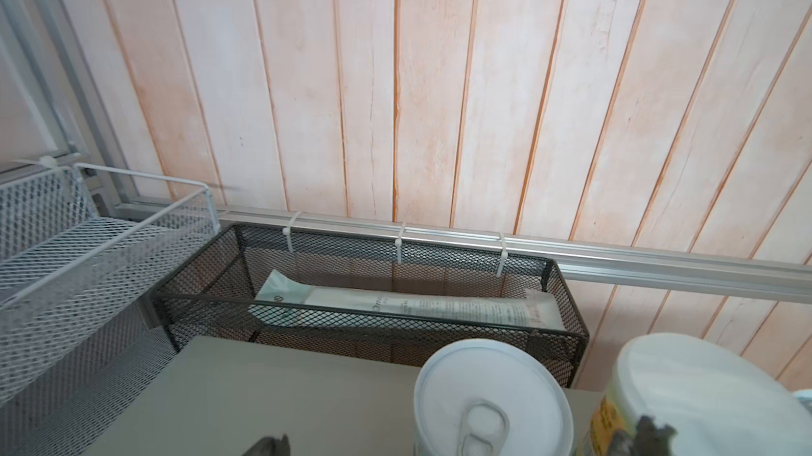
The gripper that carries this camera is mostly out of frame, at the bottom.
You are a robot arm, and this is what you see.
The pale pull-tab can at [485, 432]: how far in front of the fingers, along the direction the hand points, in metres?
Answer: 0.038 m
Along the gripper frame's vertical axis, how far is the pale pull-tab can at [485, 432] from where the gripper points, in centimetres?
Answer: down: 4.2 cm
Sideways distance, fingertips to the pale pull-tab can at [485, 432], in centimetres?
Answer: right: 2.0 cm
